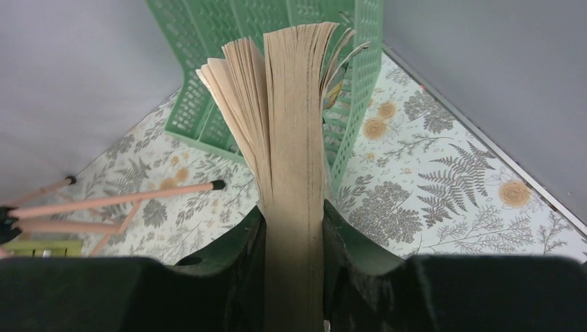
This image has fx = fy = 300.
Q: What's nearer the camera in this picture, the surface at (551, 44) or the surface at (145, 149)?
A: Of the surface at (551, 44) and the surface at (145, 149), the shallower in depth is the surface at (551, 44).
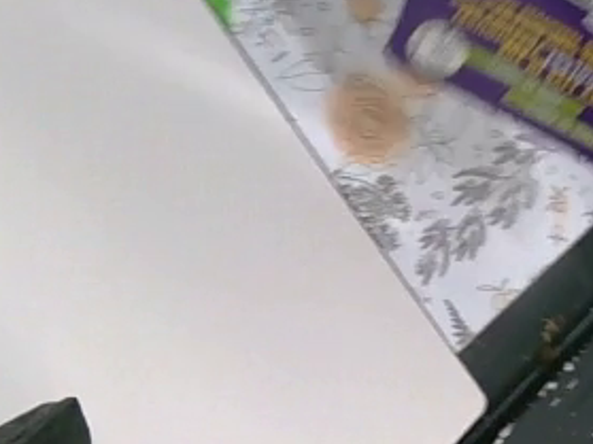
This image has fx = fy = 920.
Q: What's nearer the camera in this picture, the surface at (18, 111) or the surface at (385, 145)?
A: Of the surface at (18, 111) and the surface at (385, 145), the shallower in depth is the surface at (18, 111).
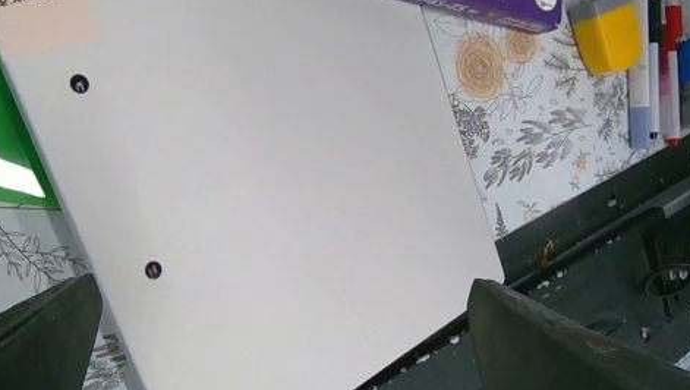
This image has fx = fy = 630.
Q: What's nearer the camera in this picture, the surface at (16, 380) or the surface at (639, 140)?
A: Of the surface at (16, 380) and the surface at (639, 140), the shallower in depth is the surface at (16, 380).
